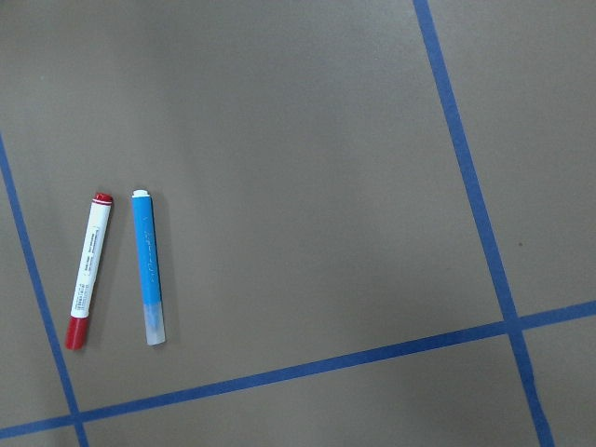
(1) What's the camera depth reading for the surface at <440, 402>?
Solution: Approximately 333 mm
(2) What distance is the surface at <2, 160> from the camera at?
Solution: Approximately 411 mm
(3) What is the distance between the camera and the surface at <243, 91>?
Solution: Approximately 358 mm
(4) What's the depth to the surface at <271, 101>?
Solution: Approximately 353 mm
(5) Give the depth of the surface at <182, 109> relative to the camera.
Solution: Approximately 369 mm
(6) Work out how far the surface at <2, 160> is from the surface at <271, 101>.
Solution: Approximately 271 mm
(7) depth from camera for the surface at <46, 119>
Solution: Approximately 399 mm
